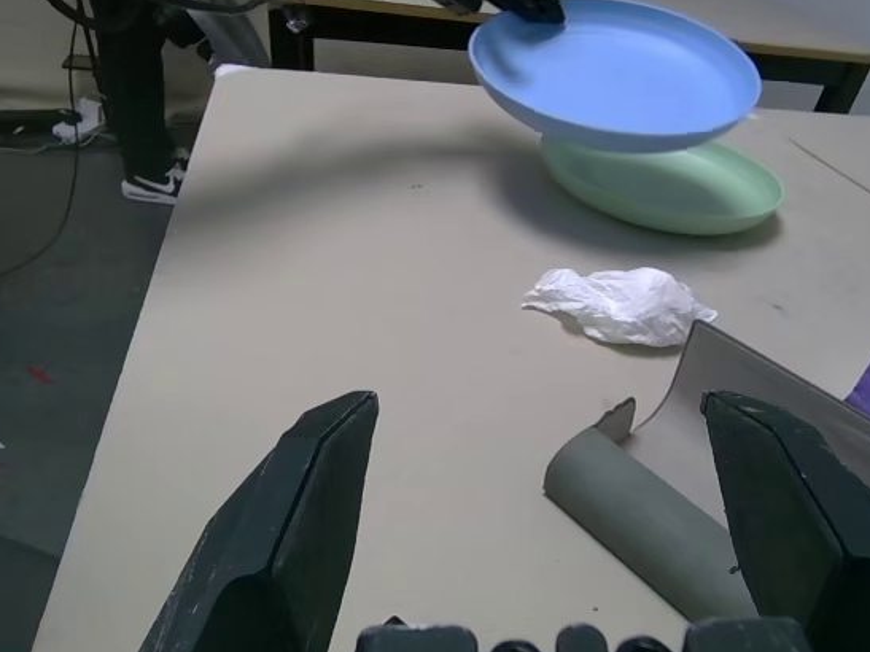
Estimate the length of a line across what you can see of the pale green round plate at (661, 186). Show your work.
Physical span ~ 17.4 cm
Endpoints: (561, 184), (783, 190)
Span in pixels = sqrt((783 - 561)**2 + (190 - 184)**2) = 222 px
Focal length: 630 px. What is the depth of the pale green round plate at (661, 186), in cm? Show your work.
Distance from the camera = focal length * physical span / span in pixels = 630 * 17.4 / 222 = 49.4 cm
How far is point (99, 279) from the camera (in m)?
1.585
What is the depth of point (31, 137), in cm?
215.5
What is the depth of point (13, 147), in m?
2.095
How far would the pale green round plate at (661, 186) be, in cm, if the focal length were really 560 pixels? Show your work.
Distance from the camera = focal length * physical span / span in pixels = 560 * 17.4 / 222 = 43.9 cm
